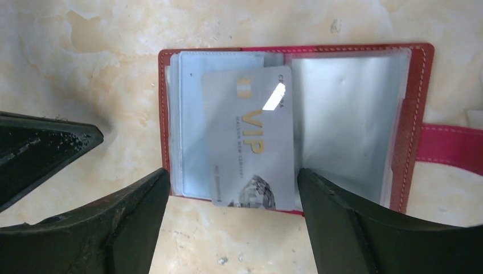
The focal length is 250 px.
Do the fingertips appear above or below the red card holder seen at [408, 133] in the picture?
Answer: below
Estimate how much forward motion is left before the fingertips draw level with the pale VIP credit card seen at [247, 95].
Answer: roughly 3.2 cm
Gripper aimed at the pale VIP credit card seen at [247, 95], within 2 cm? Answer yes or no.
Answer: no
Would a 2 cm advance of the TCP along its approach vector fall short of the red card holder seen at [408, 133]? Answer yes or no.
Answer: no
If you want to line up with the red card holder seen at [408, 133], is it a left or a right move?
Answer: right
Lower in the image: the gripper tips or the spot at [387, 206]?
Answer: the spot at [387, 206]
